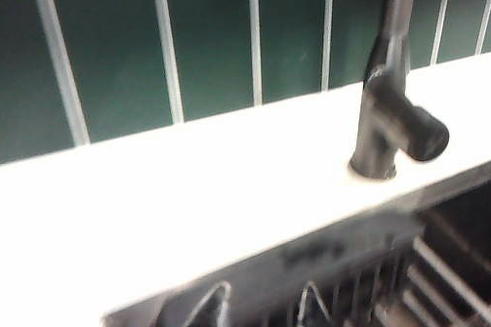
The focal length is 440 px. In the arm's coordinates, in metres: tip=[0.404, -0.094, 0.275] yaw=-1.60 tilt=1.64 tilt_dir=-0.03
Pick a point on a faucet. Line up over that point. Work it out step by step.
Faucet: at (391, 124)
Going straight down, the gripper lands: below the image
Error right in the image ≈ 0.071 m
Error up in the image ≈ 0.258 m
Image right, in the arm's axes = (cos(yaw), sin(yaw)) = (cos(-1.60), sin(-1.60)) = (-0.029, -1.000)
Image up, in the arm's axes = (-sin(yaw), cos(yaw)) = (1.000, -0.029)
Move = error right × image right + error up × image up = 0.071 × (-0.029, -1.000) + 0.258 × (1.000, -0.029) = (0.256, -0.078) m
Target = tip + move = (0.404, -0.094) + (0.256, -0.078) = (0.660, -0.172) m
Length of the move = √(0.256² + (-0.078)²) = 0.268 m
Lined up already (within 0.02 m)? 0.268 ≥ 0.02, so no
